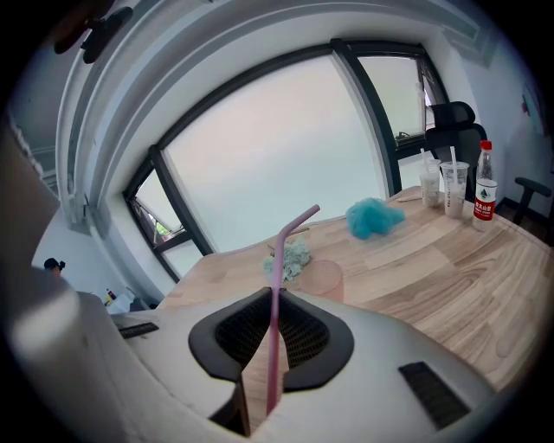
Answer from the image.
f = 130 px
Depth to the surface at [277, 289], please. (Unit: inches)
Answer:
4.2 in.
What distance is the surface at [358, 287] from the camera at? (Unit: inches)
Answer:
9.3 in.
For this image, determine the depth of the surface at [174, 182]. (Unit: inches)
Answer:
38.1 in.
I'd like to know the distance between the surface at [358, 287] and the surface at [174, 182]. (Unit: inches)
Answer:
55.0 in.
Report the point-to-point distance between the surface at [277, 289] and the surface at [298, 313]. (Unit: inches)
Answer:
1.3 in.
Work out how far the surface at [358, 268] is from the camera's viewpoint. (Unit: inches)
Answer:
11.0 in.
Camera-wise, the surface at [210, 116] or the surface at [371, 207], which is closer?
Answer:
The surface at [371, 207].
